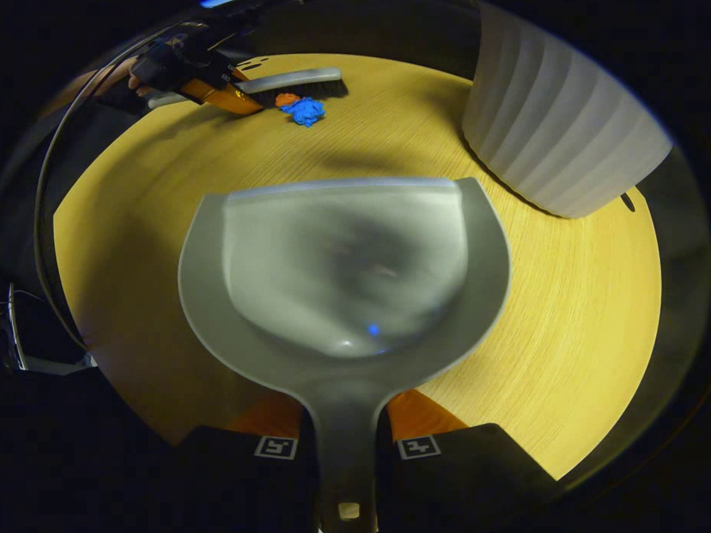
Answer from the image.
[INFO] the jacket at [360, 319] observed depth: jacket not found
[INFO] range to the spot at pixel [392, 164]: 186 millimeters
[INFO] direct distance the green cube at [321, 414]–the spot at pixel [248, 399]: not in the image
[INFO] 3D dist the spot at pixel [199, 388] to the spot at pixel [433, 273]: 190 millimeters
